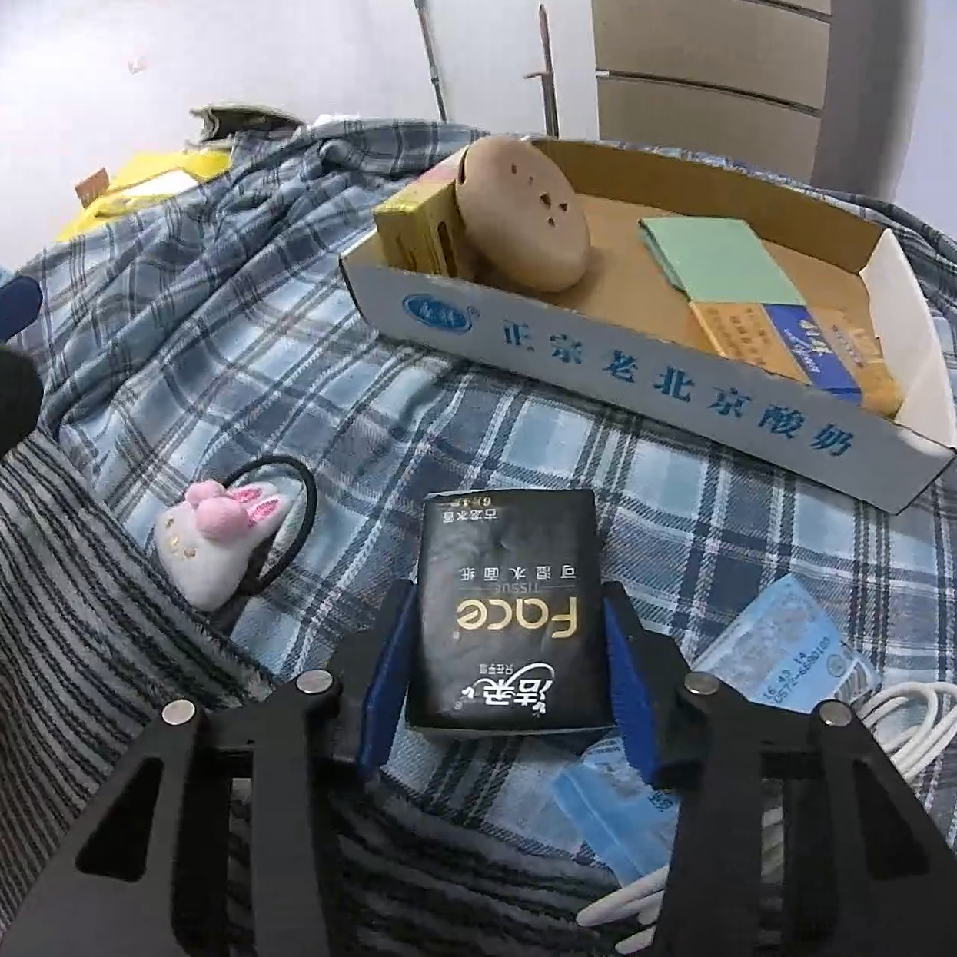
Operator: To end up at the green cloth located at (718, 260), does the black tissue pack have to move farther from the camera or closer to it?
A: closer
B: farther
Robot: B
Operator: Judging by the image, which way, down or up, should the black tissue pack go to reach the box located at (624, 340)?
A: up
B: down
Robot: A
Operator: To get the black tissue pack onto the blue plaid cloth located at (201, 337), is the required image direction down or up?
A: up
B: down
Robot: A
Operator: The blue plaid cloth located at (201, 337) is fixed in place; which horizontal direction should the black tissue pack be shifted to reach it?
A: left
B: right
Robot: A
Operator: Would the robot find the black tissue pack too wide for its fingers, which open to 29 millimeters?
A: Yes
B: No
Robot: A
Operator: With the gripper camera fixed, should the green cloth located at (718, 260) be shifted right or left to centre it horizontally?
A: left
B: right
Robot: A
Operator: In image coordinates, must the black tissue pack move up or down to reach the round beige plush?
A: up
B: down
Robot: A
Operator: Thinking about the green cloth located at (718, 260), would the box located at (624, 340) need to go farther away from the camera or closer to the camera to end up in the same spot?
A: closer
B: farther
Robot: B
